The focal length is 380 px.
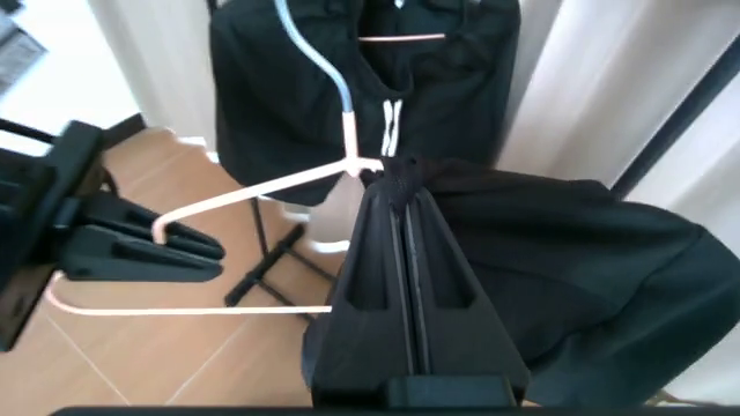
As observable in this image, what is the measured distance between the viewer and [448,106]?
0.64 metres

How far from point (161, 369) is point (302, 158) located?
896 millimetres

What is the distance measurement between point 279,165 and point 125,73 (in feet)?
4.49

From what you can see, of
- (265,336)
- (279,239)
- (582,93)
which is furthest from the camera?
(279,239)

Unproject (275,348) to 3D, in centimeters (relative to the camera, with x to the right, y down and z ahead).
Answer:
(-29.4, 45.2, 119.3)

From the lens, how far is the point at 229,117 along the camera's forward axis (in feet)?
1.96

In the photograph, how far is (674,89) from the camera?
516 millimetres

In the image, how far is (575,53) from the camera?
57.0cm

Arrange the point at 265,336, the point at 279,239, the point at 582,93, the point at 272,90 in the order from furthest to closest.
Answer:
the point at 279,239
the point at 265,336
the point at 582,93
the point at 272,90

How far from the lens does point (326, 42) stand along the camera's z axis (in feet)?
1.59

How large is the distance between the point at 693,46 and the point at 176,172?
1.71m

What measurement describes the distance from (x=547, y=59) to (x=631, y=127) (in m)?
0.17

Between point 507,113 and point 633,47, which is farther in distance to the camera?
point 507,113

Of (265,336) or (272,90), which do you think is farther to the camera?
(265,336)

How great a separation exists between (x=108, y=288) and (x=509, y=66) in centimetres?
138.7

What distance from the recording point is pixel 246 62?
51.2 cm

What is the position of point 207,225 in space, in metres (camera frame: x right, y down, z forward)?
(-0.630, 0.075, 1.473)

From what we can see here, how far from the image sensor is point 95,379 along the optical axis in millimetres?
1081

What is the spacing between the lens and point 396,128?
55.3cm

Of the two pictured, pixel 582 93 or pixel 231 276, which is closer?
pixel 582 93

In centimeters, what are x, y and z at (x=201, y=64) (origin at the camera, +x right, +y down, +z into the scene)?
(-57.5, -49.3, 129.4)

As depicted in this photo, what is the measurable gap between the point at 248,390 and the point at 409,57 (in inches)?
40.77

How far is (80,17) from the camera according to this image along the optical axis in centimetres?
137.5
